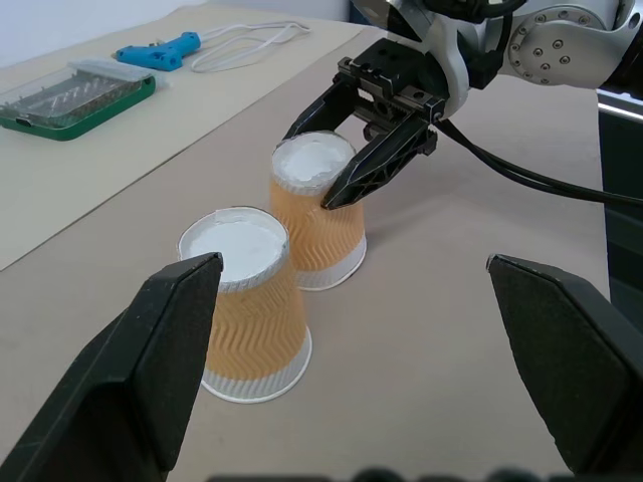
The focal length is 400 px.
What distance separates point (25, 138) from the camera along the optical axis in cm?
42.1

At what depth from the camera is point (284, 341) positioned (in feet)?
0.634

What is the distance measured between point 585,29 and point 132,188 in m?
0.354

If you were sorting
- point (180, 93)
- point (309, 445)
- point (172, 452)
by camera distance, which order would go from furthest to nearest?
point (180, 93) → point (309, 445) → point (172, 452)

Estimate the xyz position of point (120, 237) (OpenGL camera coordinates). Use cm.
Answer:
(-15.3, 0.2, -30.1)

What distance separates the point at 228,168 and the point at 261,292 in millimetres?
229

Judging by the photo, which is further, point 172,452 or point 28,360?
point 28,360

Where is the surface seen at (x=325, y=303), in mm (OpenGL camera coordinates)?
(2, -40, -250)

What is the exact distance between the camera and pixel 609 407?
0.200ft

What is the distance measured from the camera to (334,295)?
25.5 centimetres

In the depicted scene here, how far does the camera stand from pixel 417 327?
9.32 inches

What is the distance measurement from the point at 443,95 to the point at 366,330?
0.496 ft

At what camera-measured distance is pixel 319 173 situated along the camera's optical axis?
22.1 cm

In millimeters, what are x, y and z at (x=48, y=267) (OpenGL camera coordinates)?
(-192, -20, -277)

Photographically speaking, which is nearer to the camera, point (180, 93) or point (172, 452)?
point (172, 452)

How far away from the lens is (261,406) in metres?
0.202

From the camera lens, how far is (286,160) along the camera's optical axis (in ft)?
0.758

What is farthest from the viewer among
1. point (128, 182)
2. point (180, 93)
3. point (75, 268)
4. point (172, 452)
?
point (180, 93)

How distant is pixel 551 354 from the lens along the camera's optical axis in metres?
0.076

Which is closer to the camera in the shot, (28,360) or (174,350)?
(174,350)

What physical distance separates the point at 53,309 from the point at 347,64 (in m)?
0.246

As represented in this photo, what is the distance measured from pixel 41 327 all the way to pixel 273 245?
0.558 feet

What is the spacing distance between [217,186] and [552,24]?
27.1 centimetres
